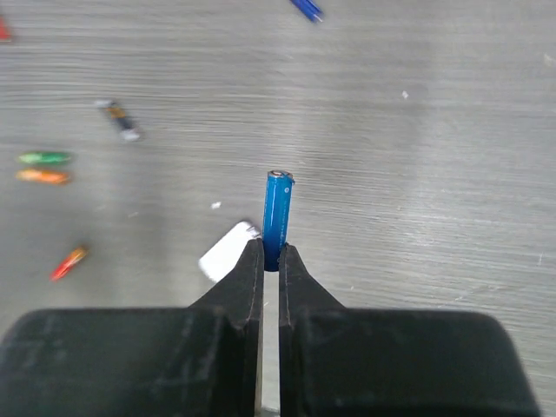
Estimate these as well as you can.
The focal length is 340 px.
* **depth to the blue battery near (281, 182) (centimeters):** 13
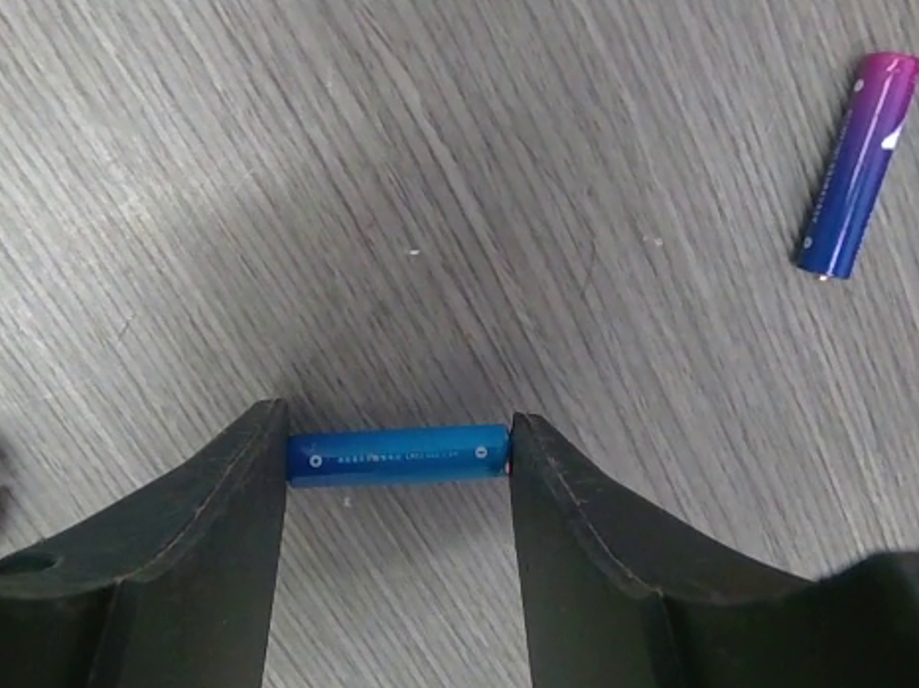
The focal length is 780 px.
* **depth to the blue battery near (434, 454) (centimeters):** 14
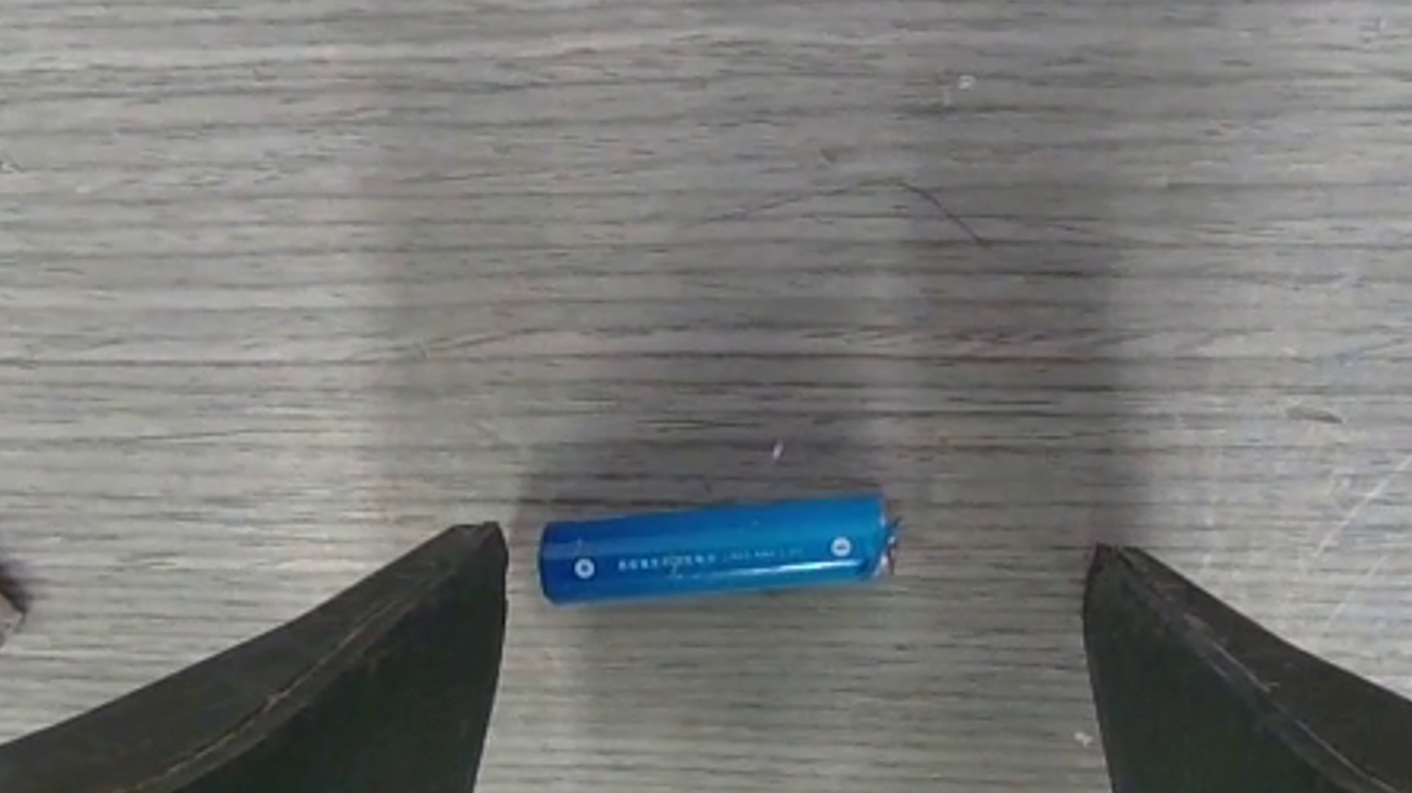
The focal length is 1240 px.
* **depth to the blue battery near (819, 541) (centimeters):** 15
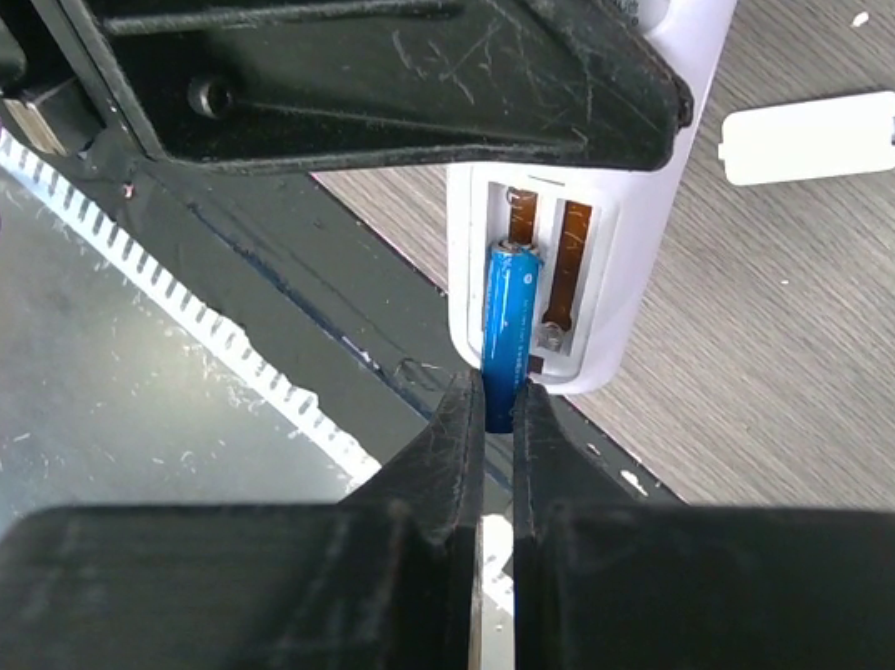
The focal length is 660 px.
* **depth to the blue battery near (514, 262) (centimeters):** 12
